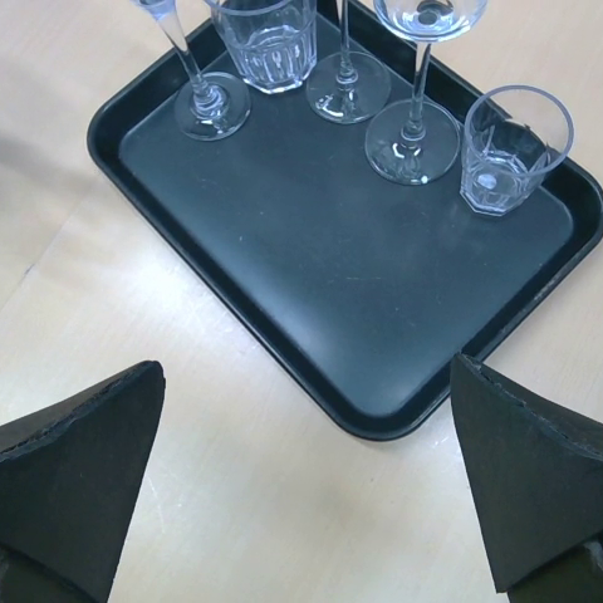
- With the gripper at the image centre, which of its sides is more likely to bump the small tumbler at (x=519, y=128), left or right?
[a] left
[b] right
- b
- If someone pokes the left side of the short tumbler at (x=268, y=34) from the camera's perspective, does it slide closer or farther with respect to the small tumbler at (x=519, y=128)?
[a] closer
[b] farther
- a
